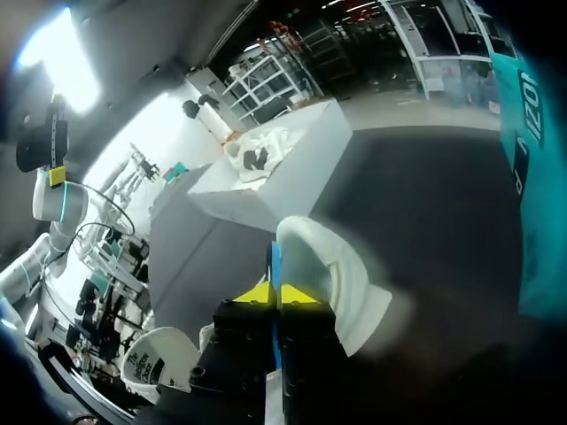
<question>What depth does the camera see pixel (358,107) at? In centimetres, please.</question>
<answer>Around 235.2 cm.</answer>
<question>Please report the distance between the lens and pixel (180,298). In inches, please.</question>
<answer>Estimated at 14.4 in.</answer>
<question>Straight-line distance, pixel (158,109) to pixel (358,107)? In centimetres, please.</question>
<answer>About 433.4 cm.</answer>
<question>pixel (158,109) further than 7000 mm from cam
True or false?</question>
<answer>False</answer>
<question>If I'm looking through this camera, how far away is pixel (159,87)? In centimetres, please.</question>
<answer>Looks like 314.7 cm.</answer>
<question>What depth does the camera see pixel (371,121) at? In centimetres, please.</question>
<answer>About 186.6 cm from the camera.</answer>
